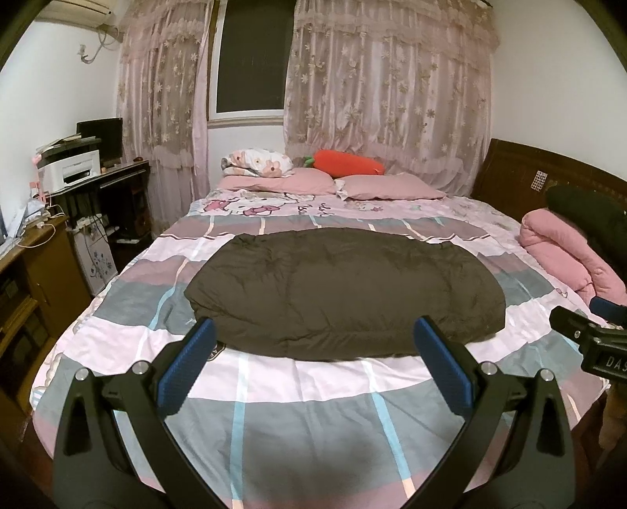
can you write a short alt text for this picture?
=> a robot gripper reaches toward a dark padded item laid out on a bed in a bedroom with sheer curtains.
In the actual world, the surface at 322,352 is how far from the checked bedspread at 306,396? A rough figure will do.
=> 8 centimetres
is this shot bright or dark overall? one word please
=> bright
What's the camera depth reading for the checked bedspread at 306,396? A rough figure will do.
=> 31 centimetres
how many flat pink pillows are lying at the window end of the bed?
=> two pink pillows
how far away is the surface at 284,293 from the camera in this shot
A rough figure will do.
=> 38 centimetres
